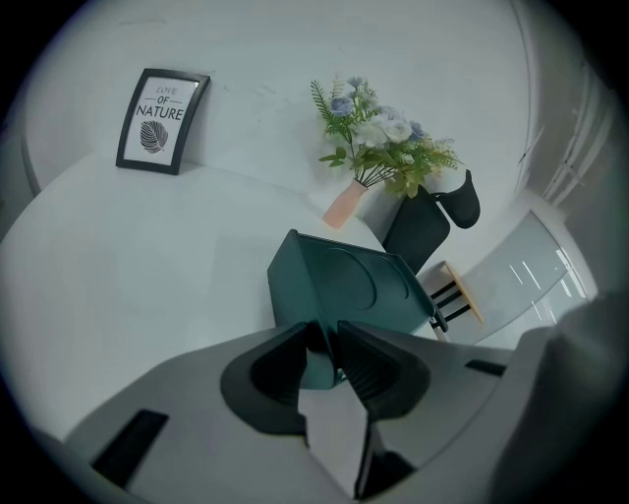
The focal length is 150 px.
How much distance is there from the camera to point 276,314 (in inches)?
6.01

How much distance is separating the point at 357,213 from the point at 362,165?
27.0 centimetres

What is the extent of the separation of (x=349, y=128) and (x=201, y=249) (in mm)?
304

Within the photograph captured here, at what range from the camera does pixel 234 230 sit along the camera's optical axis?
212mm

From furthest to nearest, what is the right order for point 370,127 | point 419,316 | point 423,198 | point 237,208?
point 423,198
point 237,208
point 370,127
point 419,316

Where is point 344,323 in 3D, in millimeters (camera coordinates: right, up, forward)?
(19, -49, 95)

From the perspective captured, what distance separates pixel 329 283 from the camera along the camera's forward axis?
13.3 centimetres

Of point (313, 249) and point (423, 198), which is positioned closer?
point (313, 249)

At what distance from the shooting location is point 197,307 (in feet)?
0.40

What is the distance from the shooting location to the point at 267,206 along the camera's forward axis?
0.976ft

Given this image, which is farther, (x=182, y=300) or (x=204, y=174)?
(x=204, y=174)

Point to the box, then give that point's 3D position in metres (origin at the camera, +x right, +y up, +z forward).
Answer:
[344, 285], at (0.027, -0.033, 0.139)

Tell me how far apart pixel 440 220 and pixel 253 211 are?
0.83 meters

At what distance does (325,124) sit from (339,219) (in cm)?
21.6

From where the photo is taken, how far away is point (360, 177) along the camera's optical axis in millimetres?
314

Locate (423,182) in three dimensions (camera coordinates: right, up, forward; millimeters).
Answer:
(232, 149, 264)

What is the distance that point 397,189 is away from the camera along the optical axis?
29.3cm

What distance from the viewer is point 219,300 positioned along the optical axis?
5.52 inches
